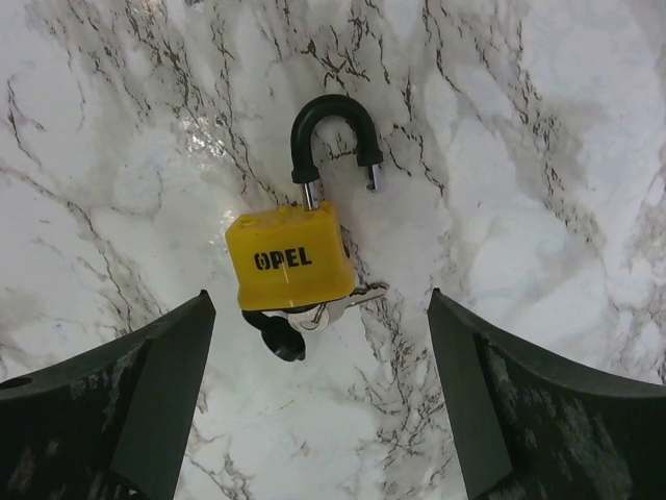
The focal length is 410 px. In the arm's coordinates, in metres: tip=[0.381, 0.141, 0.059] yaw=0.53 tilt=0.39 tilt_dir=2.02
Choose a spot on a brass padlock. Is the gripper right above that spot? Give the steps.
Brass padlock: at (292, 266)
Going straight down, the gripper lands at: (319, 287)
Gap right in the image ~ -0.009 m
Gap up in the image ~ 0.008 m
Image right, in the arm's axes = (cos(yaw), sin(yaw)) = (cos(0.53), sin(0.53)) = (0.863, 0.506)
Image up, in the arm's axes = (-sin(yaw), cos(yaw)) = (-0.506, 0.863)
Move = gap right * image right + gap up * image up = -0.009 * (0.863, 0.506) + 0.008 * (-0.506, 0.863) = (-0.012, 0.002) m
New position = tip + move = (0.381, 0.141) + (-0.012, 0.002) = (0.369, 0.143) m
Distance to move = sqrt((-0.012)**2 + 0.002**2) = 0.012 m
Lined up (within 0.02 m)? 0.012 < 0.02, so yes
